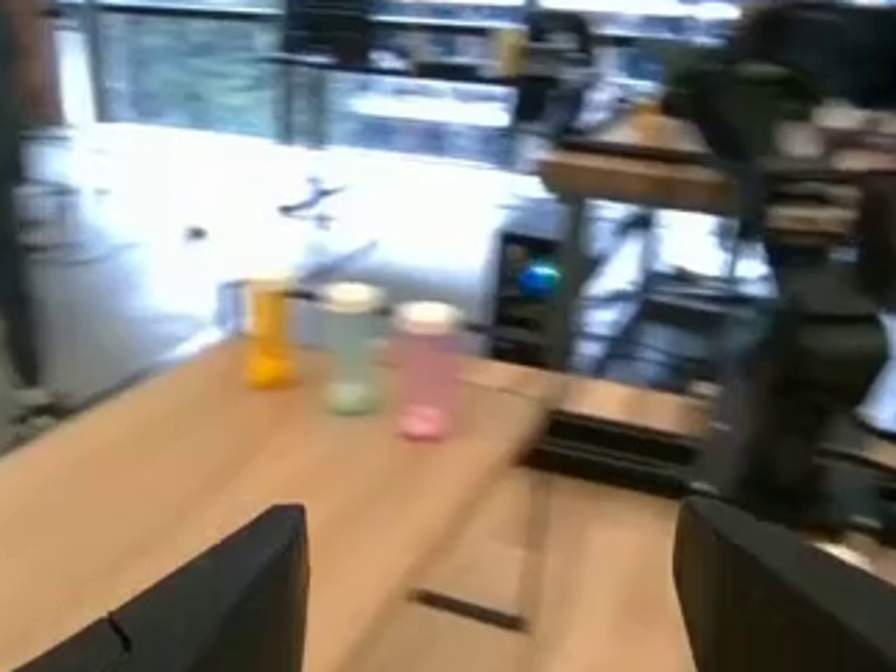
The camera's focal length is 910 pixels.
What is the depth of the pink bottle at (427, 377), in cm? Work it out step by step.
True span ~ 6.5 cm
Opposite edges: (427, 302), (427, 439)
Span in the image = 439 - 302 = 137 px
Distance = focal length * true span / span in the image = 910 * 6.5 / 137 = 43.2 cm
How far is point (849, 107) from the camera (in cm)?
50.1
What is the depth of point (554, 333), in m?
2.121
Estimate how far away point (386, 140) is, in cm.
450.0
